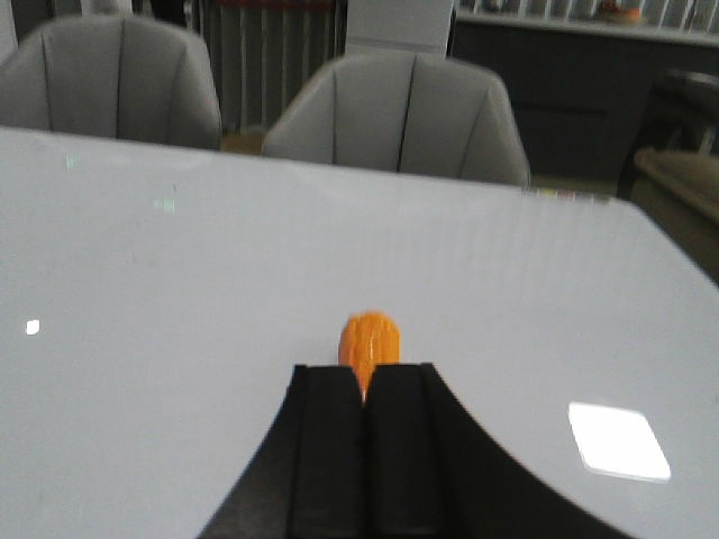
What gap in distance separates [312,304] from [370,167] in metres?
0.589

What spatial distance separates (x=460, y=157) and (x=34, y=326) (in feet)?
2.485

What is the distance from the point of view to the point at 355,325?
412 mm

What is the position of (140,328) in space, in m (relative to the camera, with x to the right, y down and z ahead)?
(-0.176, 0.059, 0.455)

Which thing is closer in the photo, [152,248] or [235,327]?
[235,327]

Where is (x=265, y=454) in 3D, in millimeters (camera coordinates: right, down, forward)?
(-14, 30, 85)

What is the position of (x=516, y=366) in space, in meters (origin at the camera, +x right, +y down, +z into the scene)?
(0.131, 0.090, 0.455)

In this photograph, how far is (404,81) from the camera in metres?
1.051

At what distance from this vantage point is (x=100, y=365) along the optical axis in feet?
1.336

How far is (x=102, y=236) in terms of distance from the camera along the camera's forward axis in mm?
608

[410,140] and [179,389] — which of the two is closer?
[179,389]

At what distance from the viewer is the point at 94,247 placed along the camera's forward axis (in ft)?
1.904

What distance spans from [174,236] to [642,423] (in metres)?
0.488

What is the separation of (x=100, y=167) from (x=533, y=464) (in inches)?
28.12

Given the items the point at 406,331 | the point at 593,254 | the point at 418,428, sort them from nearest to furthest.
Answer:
the point at 418,428
the point at 406,331
the point at 593,254

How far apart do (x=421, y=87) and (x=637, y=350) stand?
68.8cm

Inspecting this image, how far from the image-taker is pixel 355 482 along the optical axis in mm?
81

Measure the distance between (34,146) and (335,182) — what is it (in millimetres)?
472

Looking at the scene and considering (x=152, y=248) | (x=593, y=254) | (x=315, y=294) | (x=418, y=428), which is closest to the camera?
(x=418, y=428)

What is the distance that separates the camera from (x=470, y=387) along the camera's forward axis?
1.389 feet

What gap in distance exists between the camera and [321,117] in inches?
40.49

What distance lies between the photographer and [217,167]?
33.81 inches

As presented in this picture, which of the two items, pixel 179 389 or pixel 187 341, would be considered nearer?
pixel 179 389
